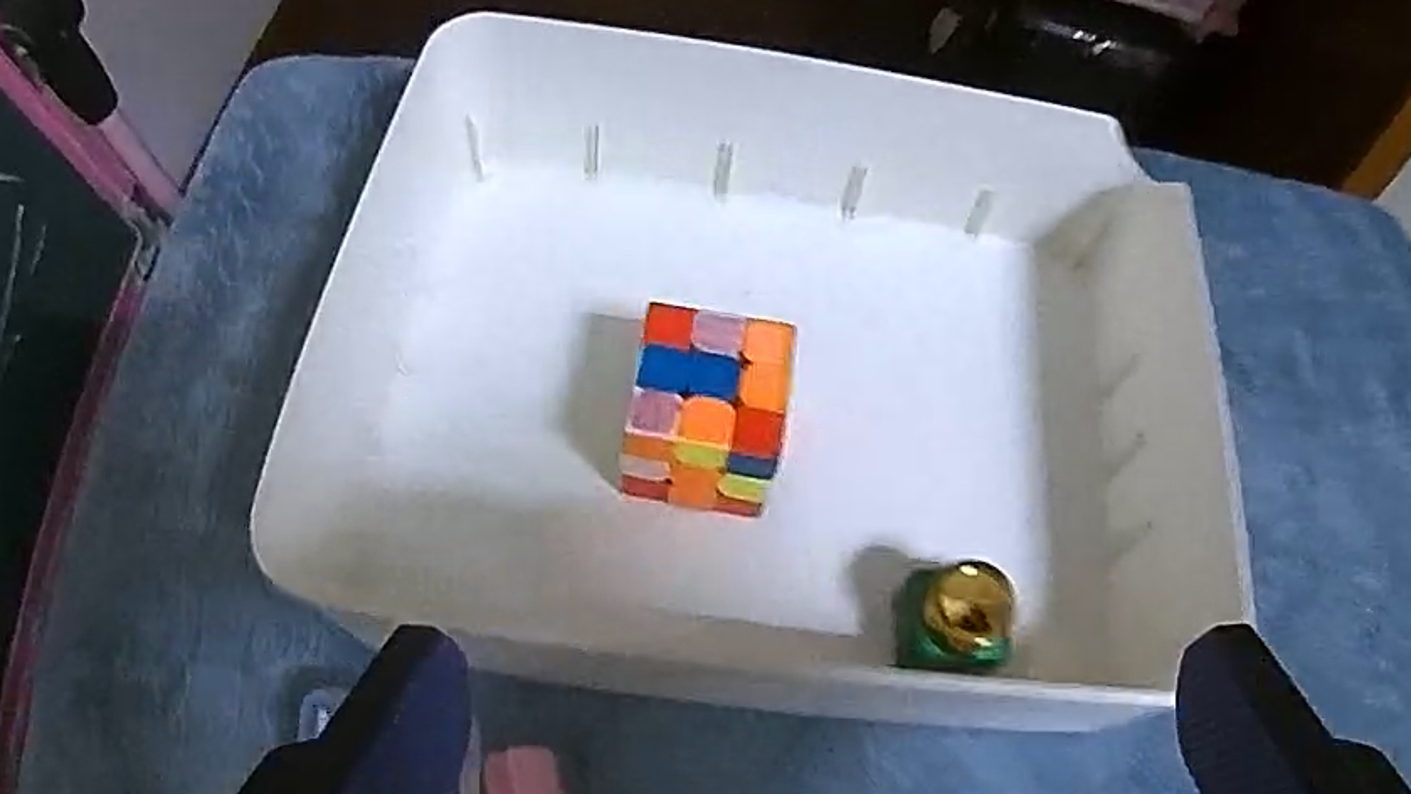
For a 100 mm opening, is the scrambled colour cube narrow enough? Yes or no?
Yes

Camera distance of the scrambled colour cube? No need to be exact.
Approximately 341 mm

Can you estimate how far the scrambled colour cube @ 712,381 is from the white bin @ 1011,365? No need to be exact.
Approximately 147 mm

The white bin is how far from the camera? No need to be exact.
Approximately 430 mm

